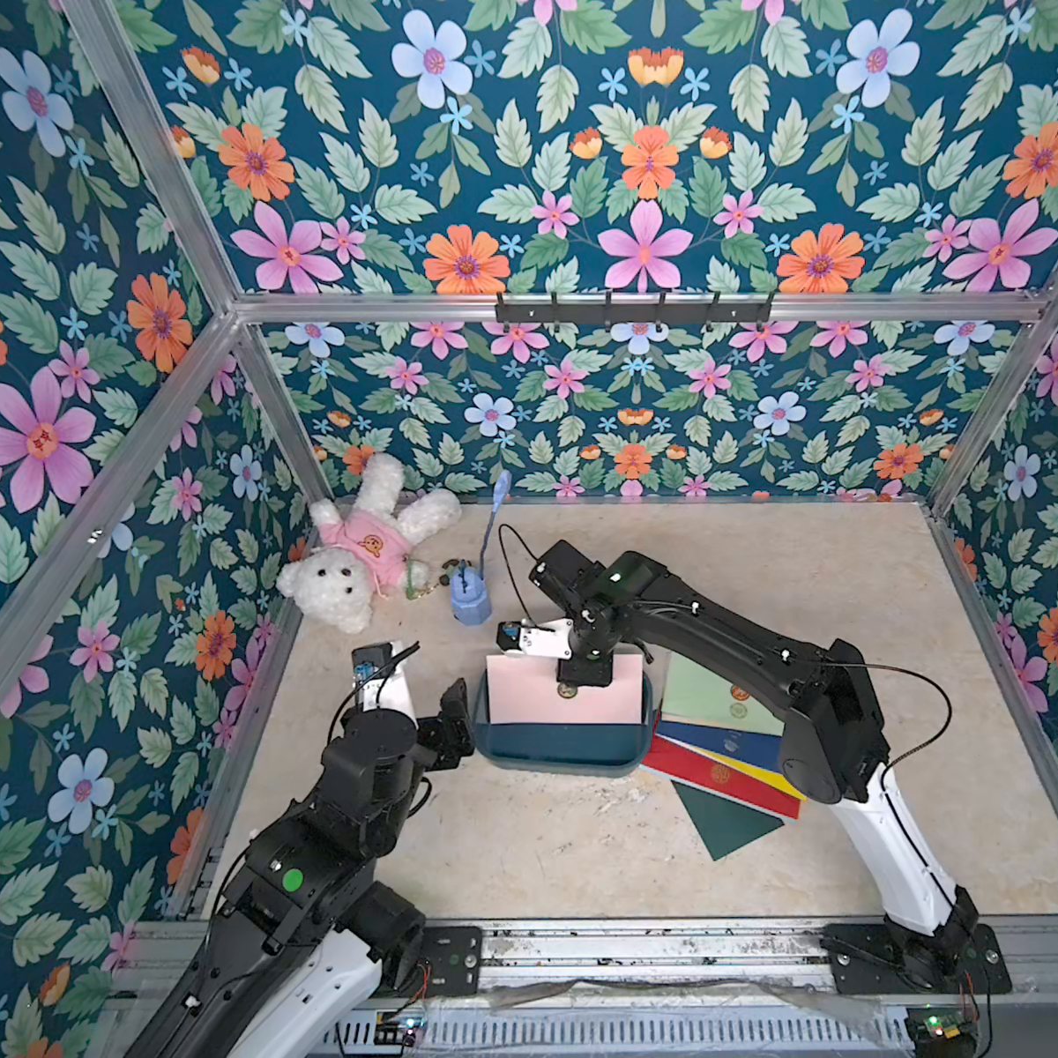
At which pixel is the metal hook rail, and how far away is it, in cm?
(660, 312), 93.2 cm
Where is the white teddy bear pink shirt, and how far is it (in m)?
(363, 555), 1.042 m
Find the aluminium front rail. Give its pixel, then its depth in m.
(540, 979), 0.745 m
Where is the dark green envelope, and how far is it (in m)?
(722, 825), 0.856 m
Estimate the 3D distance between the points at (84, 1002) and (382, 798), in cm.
52.4
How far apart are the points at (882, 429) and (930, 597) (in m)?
0.306
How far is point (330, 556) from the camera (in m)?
1.011
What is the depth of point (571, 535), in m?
1.173
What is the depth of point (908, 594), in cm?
109.6
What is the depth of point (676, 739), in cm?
91.6
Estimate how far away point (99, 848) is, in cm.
73.5
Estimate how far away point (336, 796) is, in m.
0.509
